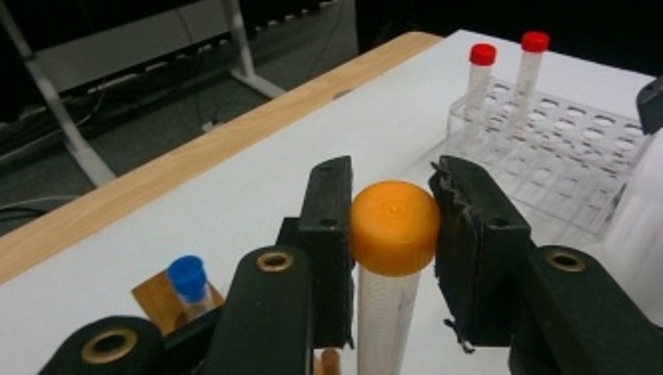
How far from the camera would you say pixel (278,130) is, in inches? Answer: 21.8 in
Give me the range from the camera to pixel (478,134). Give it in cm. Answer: 38.2 cm
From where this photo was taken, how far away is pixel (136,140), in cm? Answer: 173.7 cm
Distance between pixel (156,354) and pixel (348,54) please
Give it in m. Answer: 2.217 m
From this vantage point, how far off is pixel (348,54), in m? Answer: 2.164 m
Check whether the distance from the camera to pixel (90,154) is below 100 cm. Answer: no
